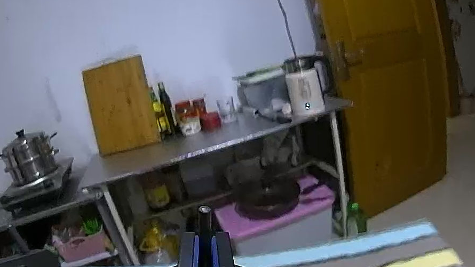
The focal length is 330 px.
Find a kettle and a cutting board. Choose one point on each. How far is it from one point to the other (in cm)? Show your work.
Kettle: at (305, 87), depth ≈ 127.3 cm
Cutting board: at (116, 87), depth ≈ 152.7 cm
Offset across the image ≈ 83.8 cm
Depth offset = 152.7 - 127.3 = 25.4 cm
Total distance = sqrt(offset across the image^2 + depth offset^2) = sqrt(83.8^2 + 25.4^2) = 87.6 cm
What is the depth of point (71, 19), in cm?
144.9
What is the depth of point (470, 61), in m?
2.515
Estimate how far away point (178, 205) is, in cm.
160.6
